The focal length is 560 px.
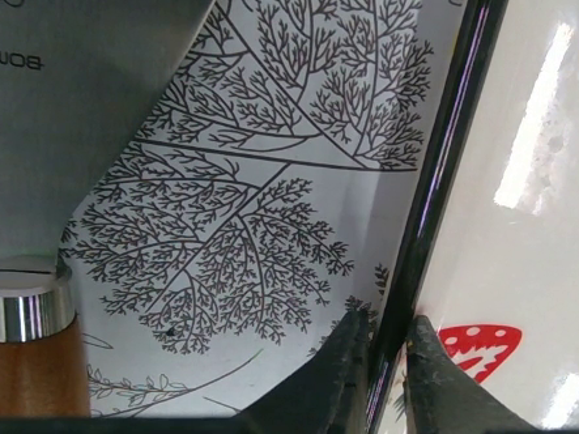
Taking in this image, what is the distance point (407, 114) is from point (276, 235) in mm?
44

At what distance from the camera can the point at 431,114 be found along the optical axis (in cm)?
13.2

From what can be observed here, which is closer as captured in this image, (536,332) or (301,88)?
(301,88)

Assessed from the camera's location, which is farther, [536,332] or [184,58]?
[536,332]

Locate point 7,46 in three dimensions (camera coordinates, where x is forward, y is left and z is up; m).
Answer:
(0.115, 0.050, 0.031)

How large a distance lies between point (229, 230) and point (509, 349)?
0.091m

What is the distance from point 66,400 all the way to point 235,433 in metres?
0.109

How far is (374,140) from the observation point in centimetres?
13.5

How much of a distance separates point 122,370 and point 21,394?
0.100ft

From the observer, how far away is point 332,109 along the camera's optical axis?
5.14 inches

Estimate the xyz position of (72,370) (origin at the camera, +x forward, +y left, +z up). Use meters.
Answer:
(0.136, 0.048, -0.035)

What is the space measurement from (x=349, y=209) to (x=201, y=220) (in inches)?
1.41

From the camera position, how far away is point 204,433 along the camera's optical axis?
36 millimetres

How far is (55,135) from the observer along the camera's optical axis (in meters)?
0.122

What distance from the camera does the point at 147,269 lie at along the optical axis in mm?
145

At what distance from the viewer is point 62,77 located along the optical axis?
0.118 metres

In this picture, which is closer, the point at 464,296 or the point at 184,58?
the point at 184,58

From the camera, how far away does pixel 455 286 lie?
0.149 metres

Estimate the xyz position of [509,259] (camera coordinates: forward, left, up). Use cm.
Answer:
(14.6, -6.0, -1.2)

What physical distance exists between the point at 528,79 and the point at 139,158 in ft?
0.295

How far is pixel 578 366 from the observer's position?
6.58 inches
